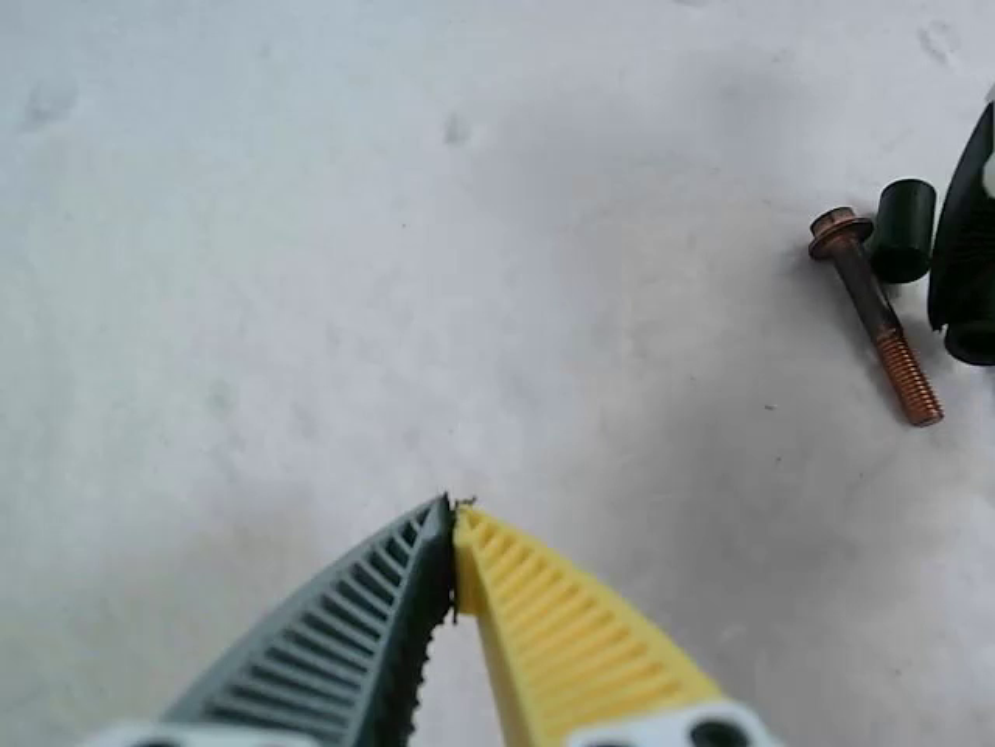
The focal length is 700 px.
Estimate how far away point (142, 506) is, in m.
0.205
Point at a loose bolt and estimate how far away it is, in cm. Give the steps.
Pixel: (877, 333)
Endpoints: (830, 210), (911, 424)
Span in pixels = √((911 − 830)² + (424 − 210)²) = 229 px
True span ≈ 7.7 cm
Distance = focal length × true span / span in pixels = 700 × 7.7 / 229 = 23.5 cm
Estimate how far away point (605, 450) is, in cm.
21.2
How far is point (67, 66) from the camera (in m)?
0.297
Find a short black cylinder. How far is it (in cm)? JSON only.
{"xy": [902, 232], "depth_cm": 23.4}
